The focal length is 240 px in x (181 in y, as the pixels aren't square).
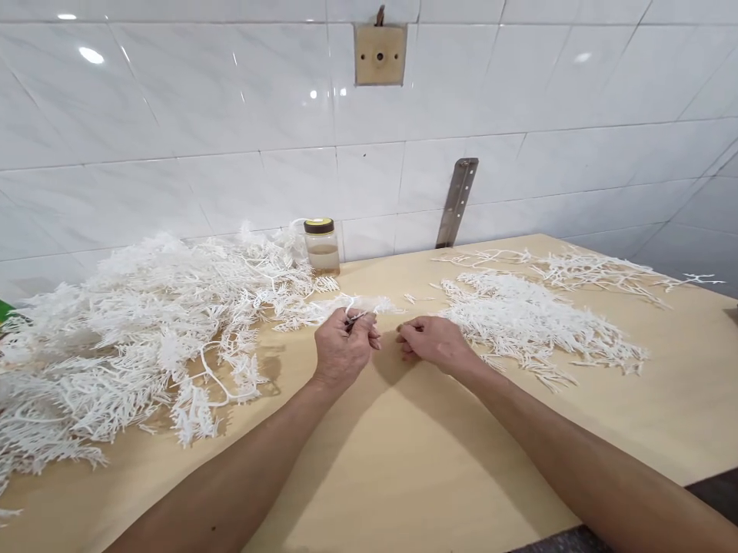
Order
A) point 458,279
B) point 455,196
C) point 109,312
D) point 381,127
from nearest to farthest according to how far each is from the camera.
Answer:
1. point 109,312
2. point 381,127
3. point 458,279
4. point 455,196

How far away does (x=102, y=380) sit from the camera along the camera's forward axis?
26.9 centimetres

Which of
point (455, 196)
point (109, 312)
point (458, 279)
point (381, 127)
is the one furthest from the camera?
point (455, 196)

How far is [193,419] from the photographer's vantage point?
27.8 cm

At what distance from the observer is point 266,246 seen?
0.513m

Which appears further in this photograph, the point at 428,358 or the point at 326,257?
the point at 326,257

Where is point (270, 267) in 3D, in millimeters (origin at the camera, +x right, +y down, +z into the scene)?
(-228, -28, 537)

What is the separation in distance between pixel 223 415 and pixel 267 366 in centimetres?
9.5

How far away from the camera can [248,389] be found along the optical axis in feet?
1.023

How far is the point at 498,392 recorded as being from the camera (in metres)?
0.282

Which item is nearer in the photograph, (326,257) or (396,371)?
(396,371)

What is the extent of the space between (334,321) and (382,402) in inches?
6.32

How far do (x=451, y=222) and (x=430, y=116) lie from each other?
31.5cm

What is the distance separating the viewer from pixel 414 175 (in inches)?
23.01

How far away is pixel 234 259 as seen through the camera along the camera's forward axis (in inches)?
19.03

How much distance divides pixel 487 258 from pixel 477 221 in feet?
0.482

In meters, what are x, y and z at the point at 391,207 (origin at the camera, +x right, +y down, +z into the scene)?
(0.053, -0.227, 0.624)

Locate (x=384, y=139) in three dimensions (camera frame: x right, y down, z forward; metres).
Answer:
(0.029, -0.372, 0.509)

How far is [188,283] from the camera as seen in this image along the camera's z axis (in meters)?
0.352

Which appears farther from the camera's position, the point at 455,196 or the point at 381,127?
the point at 455,196

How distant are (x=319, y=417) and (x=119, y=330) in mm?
314

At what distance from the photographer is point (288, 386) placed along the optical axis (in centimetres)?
34.5

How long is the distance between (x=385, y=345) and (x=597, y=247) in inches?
42.54
